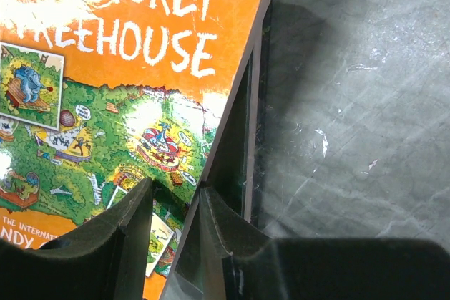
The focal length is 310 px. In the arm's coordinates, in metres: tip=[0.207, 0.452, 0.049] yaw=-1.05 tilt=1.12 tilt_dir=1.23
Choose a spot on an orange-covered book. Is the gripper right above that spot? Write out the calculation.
Orange-covered book: at (121, 50)
Going straight down, the gripper lands at: (175, 186)
Offset right in the picture ≈ -0.006 m
Offset up in the picture ≈ 0.062 m
Picture right, in the arm's axes = (cos(yaw), sin(yaw)) = (cos(-1.05), sin(-1.05)) = (0.498, -0.867)
Picture up, in the arm's axes = (-sin(yaw), cos(yaw)) = (0.867, 0.498)
Move = offset right × picture right + offset up × picture up = -0.006 × (0.498, -0.867) + 0.062 × (0.867, 0.498) = (0.051, 0.036) m
Goal = tip + move = (0.207, 0.452) + (0.051, 0.036) = (0.258, 0.488) m
Length of the move = √(0.051² + 0.036²) = 0.062 m
Lined up (within 0.02 m)? 0.062 ≥ 0.02, so no
